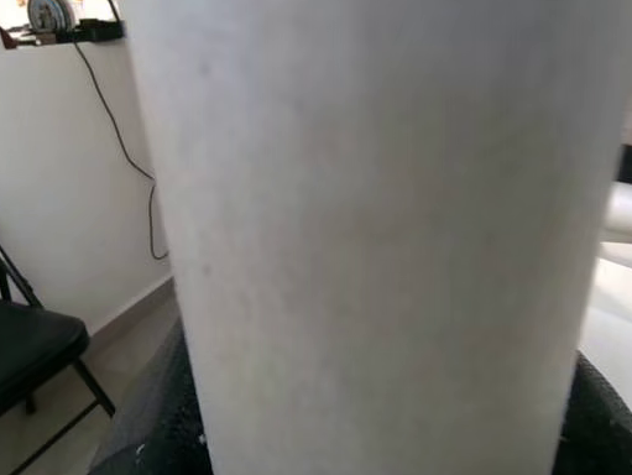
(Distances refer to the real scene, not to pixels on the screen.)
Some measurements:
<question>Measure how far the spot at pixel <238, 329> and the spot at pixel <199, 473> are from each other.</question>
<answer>2.0 cm.</answer>
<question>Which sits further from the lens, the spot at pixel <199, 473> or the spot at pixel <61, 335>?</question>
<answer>The spot at pixel <61, 335>.</answer>
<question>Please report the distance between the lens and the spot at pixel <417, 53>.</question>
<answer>4.4 cm.</answer>
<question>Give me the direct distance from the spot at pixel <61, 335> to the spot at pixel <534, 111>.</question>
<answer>93.2 cm.</answer>
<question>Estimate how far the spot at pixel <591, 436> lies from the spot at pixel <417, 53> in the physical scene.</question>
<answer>5.5 cm.</answer>
